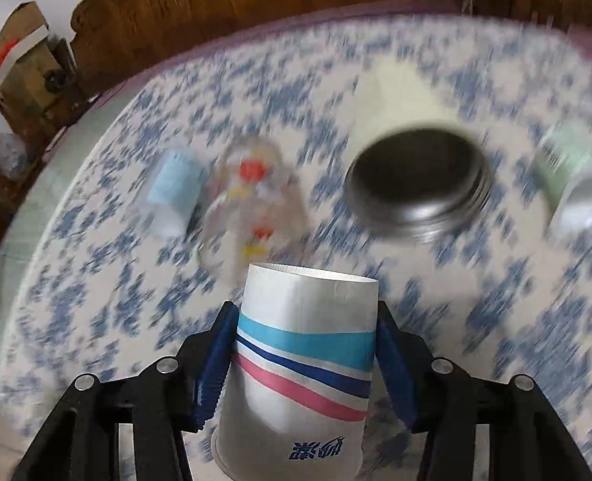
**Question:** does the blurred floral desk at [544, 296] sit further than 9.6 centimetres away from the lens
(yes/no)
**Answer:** Yes.

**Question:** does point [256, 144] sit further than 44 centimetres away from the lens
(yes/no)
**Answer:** No.

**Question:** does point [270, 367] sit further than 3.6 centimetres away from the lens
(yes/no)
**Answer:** Yes.

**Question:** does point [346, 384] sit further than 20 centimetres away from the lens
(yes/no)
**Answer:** No.

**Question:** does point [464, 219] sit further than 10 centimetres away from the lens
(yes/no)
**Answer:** Yes.

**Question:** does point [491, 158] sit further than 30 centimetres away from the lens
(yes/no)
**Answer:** No.

